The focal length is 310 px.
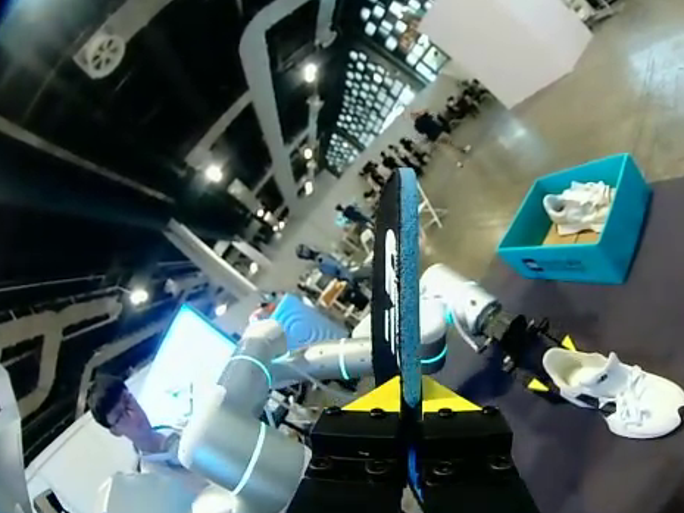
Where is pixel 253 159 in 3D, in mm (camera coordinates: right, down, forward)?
(-2331, -2424, 7431)

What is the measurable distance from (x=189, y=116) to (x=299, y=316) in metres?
4.53

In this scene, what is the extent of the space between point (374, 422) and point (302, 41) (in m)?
7.51

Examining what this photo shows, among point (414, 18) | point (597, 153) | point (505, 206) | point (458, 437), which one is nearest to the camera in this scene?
point (458, 437)

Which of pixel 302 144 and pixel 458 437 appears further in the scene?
pixel 302 144

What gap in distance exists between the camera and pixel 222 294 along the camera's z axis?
6981mm

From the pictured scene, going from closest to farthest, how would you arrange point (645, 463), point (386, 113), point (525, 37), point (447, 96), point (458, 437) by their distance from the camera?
1. point (458, 437)
2. point (645, 463)
3. point (525, 37)
4. point (447, 96)
5. point (386, 113)

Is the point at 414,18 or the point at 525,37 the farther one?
the point at 414,18

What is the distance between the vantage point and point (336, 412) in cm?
8.7

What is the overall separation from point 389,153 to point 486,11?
4.16 meters

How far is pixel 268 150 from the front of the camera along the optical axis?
750.5cm

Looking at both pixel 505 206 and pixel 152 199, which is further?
pixel 152 199

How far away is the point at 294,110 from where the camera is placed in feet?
23.83

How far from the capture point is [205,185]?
22.054ft

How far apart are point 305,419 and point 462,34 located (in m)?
7.03

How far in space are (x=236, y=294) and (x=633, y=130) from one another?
7.37 metres

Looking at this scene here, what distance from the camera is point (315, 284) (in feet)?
19.38

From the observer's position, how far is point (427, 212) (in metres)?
4.87

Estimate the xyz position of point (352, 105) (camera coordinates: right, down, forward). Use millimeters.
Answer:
(108, -4032, 7607)

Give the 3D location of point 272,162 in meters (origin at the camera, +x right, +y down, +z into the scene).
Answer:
(-1.842, -2.367, 7.565)

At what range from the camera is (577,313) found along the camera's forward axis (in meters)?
0.54

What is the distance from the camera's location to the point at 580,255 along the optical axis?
0.51 metres

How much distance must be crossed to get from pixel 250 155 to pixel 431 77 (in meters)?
4.78
